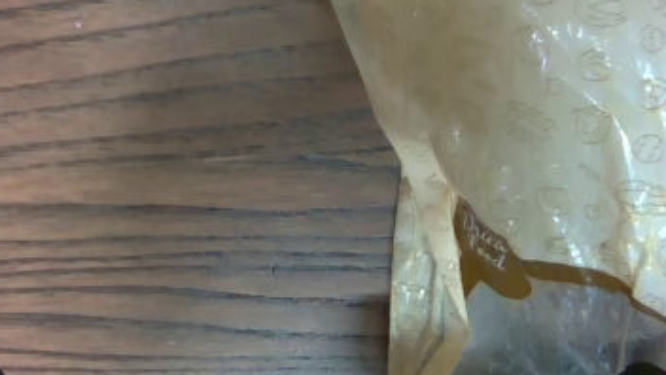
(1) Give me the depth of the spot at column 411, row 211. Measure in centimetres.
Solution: 14.2 centimeters
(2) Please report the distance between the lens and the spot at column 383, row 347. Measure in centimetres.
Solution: 15.5 centimeters
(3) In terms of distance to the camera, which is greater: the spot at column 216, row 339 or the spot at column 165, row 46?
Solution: the spot at column 216, row 339
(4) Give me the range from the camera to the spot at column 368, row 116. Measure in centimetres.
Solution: 13.7 centimeters
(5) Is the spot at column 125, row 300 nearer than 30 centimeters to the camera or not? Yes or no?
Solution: yes
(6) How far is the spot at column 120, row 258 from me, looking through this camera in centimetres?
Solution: 15.2 centimeters
